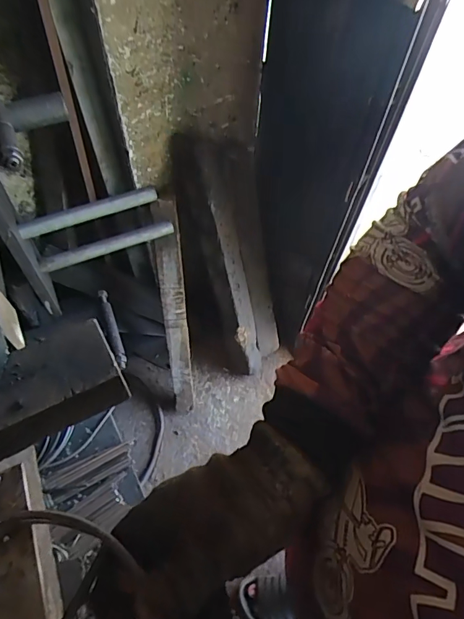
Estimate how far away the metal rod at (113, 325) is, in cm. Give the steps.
Opposite edges: (99, 290), (123, 369)
Real size ≈ 18.7 cm
Size in pixels = √((123 − 99)² + (369 − 290)²) = 83 px
Focal length ≈ 440 px
Depth = focal length × real size / size in pixels = 440 × 18.7 / 83 = 99.1 cm
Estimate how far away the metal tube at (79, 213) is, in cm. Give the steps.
Opposite edges: (19, 232), (156, 192)
Real size ≈ 23.9 cm
Size in pixels = √((156 − 19)² + (232 − 192)²) = 143 px
Depth = focal length × real size / size in pixels = 440 × 23.9 / 143 = 73.5 cm
